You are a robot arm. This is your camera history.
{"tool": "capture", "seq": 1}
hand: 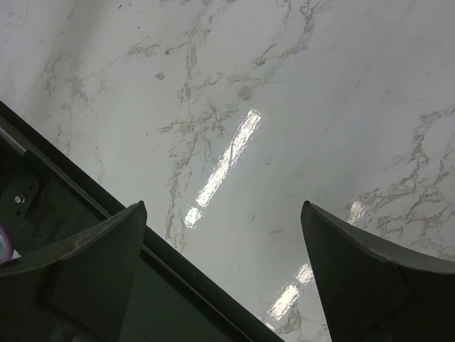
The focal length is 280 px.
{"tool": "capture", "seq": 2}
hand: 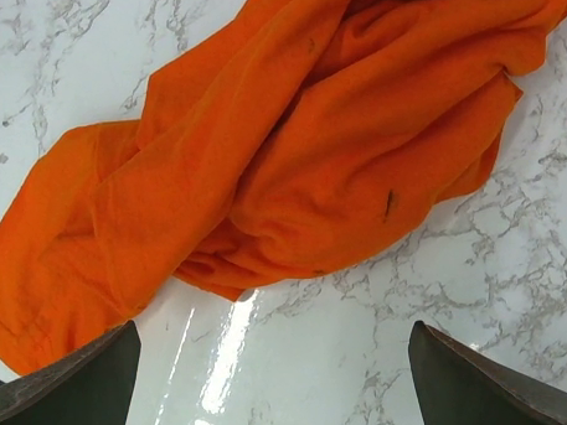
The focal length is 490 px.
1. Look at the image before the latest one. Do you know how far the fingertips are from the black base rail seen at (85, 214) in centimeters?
23.6
